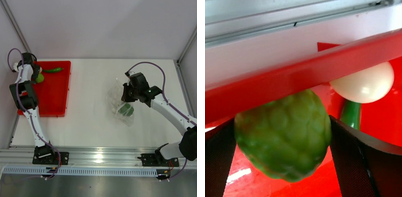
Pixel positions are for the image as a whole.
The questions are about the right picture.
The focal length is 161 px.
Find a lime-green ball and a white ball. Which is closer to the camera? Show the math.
Lime-green ball: at (282, 136), depth: about 9.7 cm
White ball: at (364, 84), depth: about 14.6 cm
Depths: 9.7 < 14.6
Closer to the camera: lime-green ball
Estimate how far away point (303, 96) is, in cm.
10.6
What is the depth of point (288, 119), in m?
0.10
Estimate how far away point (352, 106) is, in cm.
18.9
